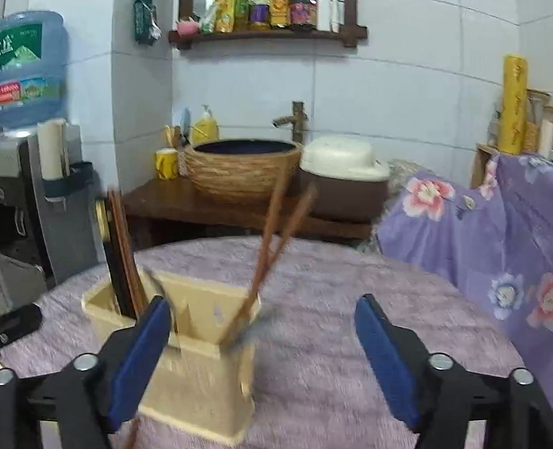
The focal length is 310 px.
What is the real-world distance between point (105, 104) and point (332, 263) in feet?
2.739

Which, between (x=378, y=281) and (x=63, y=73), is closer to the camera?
(x=378, y=281)

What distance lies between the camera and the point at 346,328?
42.7 centimetres

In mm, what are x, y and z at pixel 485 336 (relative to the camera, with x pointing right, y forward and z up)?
(319, 377, -171)

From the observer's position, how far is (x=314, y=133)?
3.853 feet

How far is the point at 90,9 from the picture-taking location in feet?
2.335

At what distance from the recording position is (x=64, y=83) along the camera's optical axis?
82.7cm

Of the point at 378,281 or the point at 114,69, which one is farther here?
the point at 114,69

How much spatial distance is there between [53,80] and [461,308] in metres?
1.223

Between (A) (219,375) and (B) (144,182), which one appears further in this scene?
(B) (144,182)

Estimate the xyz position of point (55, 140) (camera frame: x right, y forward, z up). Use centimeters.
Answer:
(-61.9, 69.7, 23.4)

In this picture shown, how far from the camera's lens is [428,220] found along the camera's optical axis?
0.724 metres

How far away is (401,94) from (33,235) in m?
1.373

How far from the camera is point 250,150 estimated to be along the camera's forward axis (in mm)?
1111

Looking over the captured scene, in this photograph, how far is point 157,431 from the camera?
0.260 meters

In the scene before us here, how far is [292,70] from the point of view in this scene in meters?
1.093

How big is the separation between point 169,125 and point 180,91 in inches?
6.03
